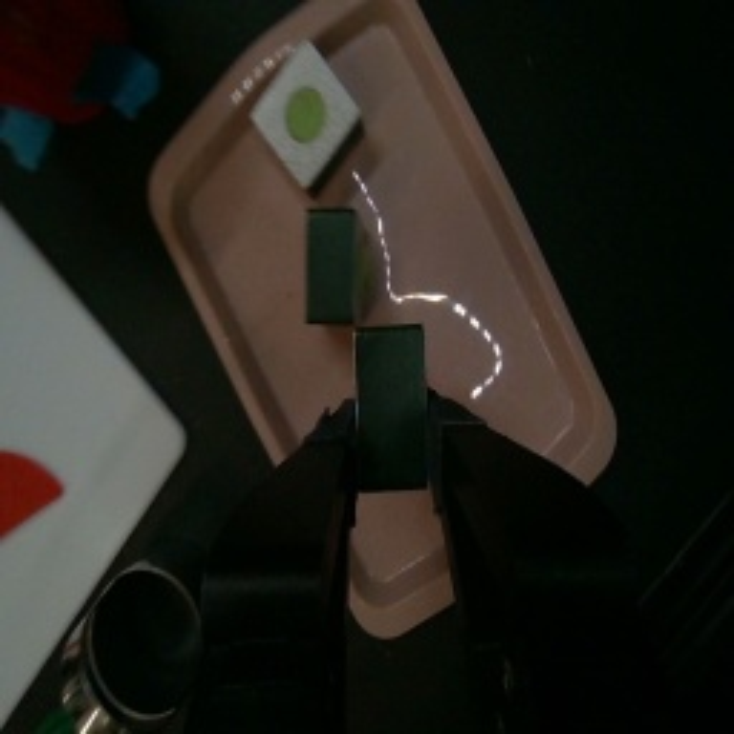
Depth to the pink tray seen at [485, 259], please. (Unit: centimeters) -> 22.0
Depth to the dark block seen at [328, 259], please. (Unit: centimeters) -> 18.4
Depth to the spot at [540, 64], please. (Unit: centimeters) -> 21.6
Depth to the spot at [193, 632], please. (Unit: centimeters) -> 23.2
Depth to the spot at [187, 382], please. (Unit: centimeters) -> 23.0
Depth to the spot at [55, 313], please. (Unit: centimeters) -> 22.9
